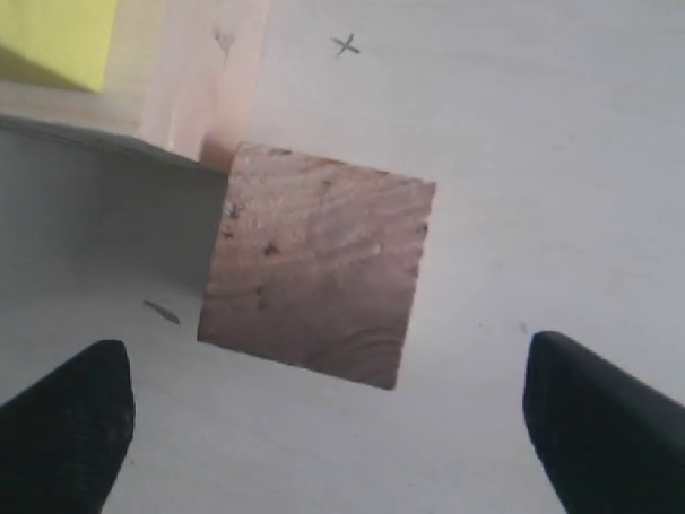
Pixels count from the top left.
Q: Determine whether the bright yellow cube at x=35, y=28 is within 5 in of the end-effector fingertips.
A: Yes.
